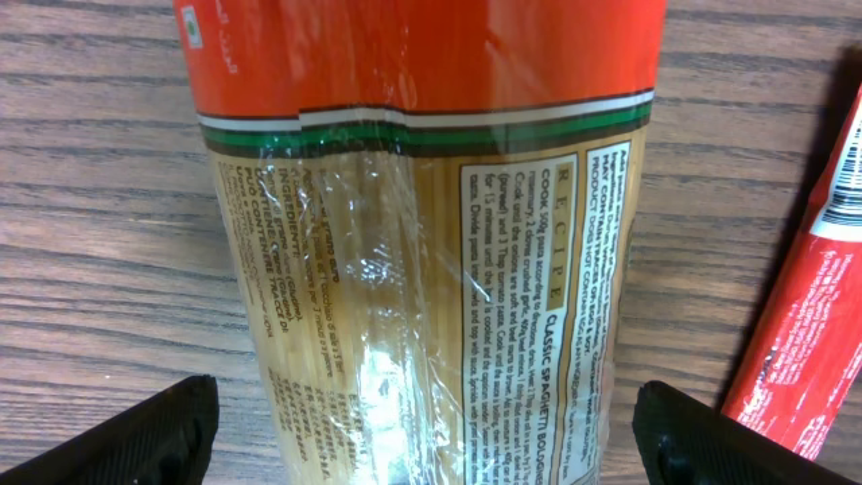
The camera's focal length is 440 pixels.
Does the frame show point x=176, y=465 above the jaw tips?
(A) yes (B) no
B
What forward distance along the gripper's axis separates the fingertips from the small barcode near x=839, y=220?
22 mm
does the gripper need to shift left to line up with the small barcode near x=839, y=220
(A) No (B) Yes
A
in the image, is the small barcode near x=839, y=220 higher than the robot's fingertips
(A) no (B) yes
B
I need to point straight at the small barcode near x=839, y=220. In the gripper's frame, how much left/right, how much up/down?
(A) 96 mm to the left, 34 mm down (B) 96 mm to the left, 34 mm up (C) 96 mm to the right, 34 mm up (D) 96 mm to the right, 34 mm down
C
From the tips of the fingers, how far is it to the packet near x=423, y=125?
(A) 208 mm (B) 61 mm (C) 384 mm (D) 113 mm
B
